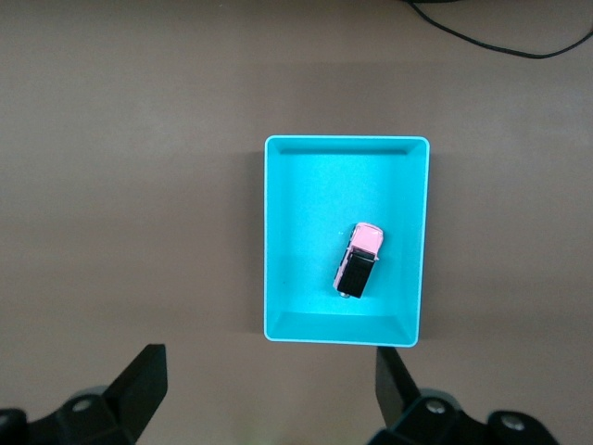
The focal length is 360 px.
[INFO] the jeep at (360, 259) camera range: 59.8 cm.
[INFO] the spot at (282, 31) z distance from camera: 60.8 cm.
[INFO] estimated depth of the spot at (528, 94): 59.0 cm.
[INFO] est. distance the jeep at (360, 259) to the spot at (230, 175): 27.3 cm.
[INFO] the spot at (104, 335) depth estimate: 70.2 cm.
